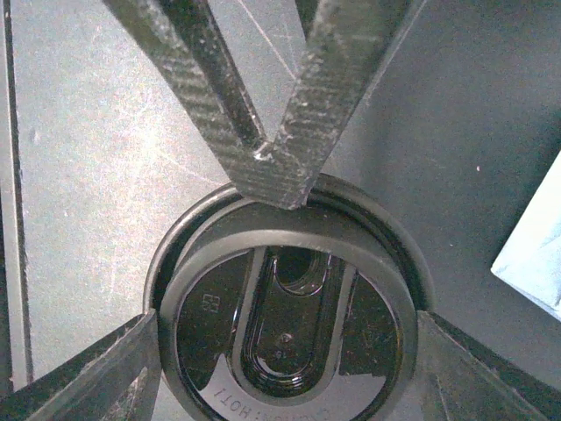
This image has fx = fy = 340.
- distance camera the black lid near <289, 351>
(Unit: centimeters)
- It's about 9.5 cm away.
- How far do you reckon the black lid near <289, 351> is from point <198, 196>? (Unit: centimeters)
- Best guess: 12.3 cm.
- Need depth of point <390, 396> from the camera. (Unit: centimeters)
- The depth is 9.0 cm.
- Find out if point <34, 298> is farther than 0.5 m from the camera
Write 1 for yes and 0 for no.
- 0
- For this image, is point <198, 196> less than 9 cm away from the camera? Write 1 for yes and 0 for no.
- 0
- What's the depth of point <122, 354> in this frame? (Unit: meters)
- It's 0.071 m away.
